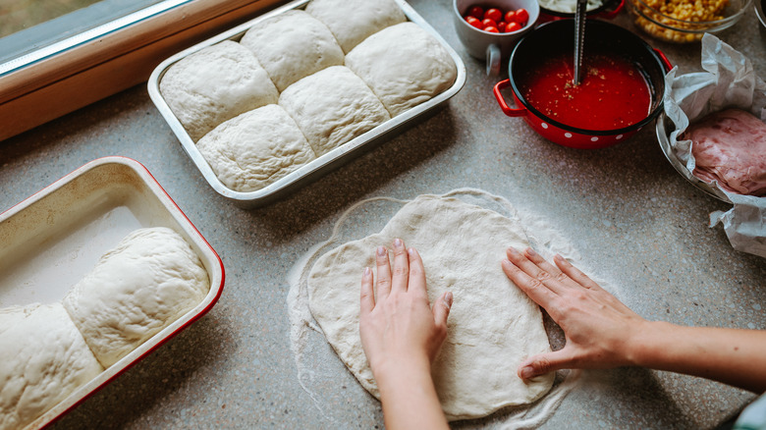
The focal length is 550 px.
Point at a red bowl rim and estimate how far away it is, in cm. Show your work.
Location: (576, 129)
Opposite edges: (508, 66), (661, 97)
Span in the image = sqrt((661 - 508)**2 + (97 - 66)**2) = 156 px
Physical span ~ 19.1 cm
Distance = focal length * physical span / span in the image = 550 * 19.1 / 156 = 67.3 cm
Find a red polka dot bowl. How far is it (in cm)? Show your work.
Location: (594, 41)
Opposite edges: (494, 88), (671, 67)
Span in the image = sqrt((671 - 494)**2 + (88 - 67)**2) = 178 px
Physical span ~ 22.4 cm
Distance = focal length * physical span / span in the image = 550 * 22.4 / 178 = 69.2 cm
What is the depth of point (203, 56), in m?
0.659
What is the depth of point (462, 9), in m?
0.742
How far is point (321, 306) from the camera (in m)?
0.602
